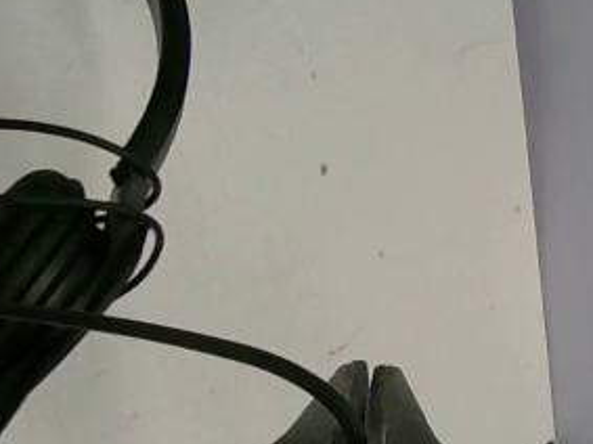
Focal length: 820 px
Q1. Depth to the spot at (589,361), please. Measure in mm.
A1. Roughly 647 millimeters.

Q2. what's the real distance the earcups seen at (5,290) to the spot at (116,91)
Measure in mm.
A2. Roughly 208 millimeters.

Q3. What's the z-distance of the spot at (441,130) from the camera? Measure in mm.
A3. Roughly 574 millimeters from the viewpoint.

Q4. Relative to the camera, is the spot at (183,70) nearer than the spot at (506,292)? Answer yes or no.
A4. yes

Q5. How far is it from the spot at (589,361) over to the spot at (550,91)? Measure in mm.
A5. Around 222 millimeters, point to point.

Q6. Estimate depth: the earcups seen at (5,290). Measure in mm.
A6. 227 millimeters from the camera.

